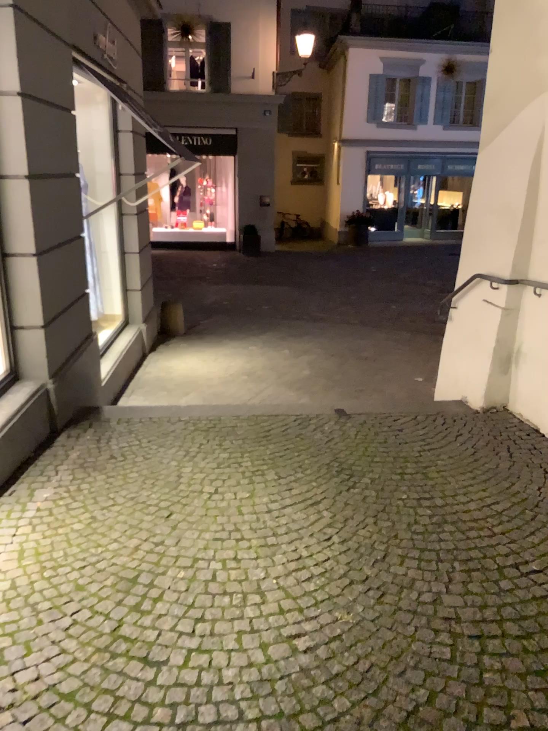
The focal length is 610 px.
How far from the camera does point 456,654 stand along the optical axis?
1822mm

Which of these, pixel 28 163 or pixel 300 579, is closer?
pixel 300 579

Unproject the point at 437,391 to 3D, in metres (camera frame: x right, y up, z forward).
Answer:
(1.20, -0.25, 4.46)

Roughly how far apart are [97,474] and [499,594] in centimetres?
189

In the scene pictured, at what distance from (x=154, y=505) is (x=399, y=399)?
216 cm

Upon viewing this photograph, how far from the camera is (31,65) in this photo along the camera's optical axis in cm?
326

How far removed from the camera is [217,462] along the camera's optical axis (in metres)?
3.19

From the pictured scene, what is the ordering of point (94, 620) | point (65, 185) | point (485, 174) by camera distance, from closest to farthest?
1. point (94, 620)
2. point (65, 185)
3. point (485, 174)

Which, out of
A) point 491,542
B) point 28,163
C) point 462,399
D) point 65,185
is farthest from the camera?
point 462,399

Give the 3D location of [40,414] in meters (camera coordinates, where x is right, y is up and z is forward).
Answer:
(-1.24, -0.30, 3.24)

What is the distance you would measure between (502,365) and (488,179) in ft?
4.00

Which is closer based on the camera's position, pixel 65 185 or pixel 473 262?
pixel 65 185

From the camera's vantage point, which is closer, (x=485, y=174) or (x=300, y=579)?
(x=300, y=579)

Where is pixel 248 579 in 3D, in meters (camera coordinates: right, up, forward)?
(-0.09, -0.79, 2.16)

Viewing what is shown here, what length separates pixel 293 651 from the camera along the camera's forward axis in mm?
1806

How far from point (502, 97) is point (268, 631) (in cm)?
351

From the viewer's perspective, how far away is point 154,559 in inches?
88.8

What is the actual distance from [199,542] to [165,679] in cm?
74

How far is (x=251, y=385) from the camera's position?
448 centimetres

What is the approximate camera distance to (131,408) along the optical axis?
399cm

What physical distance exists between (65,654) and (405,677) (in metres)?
0.98

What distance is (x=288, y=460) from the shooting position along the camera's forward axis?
3256mm

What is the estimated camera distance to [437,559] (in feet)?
7.61
